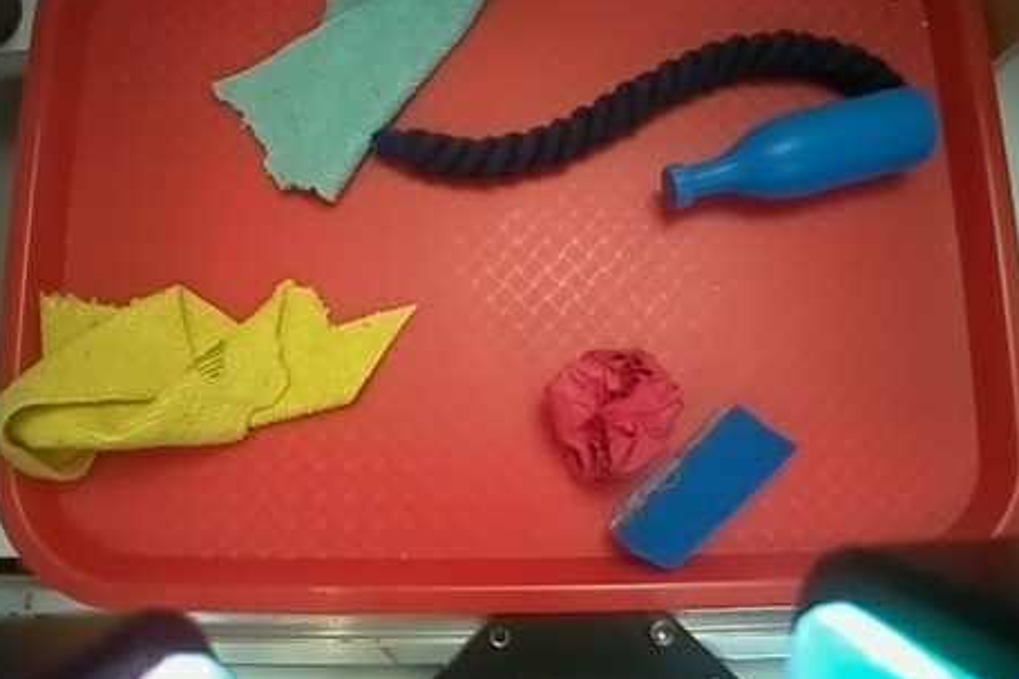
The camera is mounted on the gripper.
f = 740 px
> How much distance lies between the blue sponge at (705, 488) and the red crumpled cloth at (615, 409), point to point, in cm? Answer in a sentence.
The actual distance between the blue sponge at (705, 488) and the red crumpled cloth at (615, 409) is close to 5 cm.
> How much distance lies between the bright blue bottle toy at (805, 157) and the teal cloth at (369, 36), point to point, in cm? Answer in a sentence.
The actual distance between the bright blue bottle toy at (805, 157) and the teal cloth at (369, 36) is close to 18 cm.
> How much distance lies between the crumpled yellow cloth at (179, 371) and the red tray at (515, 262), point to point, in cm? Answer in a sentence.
The actual distance between the crumpled yellow cloth at (179, 371) and the red tray at (515, 262) is close to 14 cm.
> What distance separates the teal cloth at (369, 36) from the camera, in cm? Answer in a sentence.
The distance from the camera to the teal cloth at (369, 36) is 30 cm.
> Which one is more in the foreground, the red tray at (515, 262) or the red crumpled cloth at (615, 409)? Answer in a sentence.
Depth-wise, of the red tray at (515, 262) and the red crumpled cloth at (615, 409), the nearer is the red crumpled cloth.
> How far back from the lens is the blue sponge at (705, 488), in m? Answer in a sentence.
The depth of the blue sponge at (705, 488) is 0.27 m.
